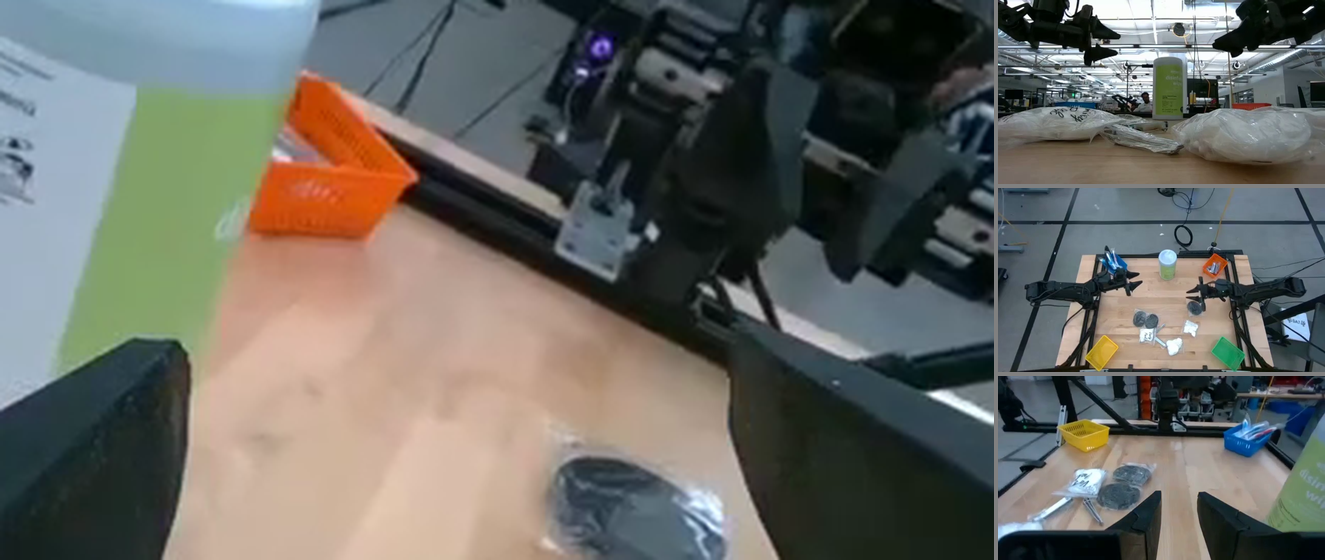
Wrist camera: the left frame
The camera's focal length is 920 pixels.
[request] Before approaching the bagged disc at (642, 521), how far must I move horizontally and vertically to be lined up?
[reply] 12.5 cm to the right / 25.6 cm down.
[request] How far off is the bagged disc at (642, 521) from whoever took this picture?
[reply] 46.0 cm.
